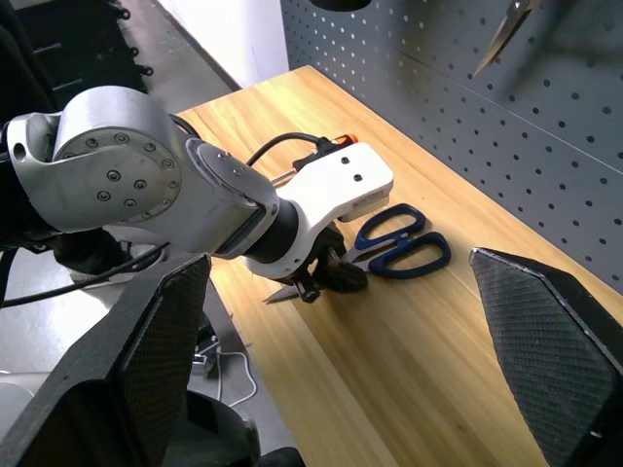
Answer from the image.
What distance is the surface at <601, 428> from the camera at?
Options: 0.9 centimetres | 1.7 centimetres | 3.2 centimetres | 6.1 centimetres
6.1 centimetres
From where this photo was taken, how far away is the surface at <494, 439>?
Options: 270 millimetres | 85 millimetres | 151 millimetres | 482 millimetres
270 millimetres
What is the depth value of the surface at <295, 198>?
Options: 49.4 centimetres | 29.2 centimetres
29.2 centimetres
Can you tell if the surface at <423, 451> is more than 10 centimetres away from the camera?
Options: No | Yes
Yes
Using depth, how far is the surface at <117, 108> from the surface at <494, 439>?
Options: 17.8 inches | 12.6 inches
12.6 inches
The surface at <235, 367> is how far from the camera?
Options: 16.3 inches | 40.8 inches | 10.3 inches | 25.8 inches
40.8 inches
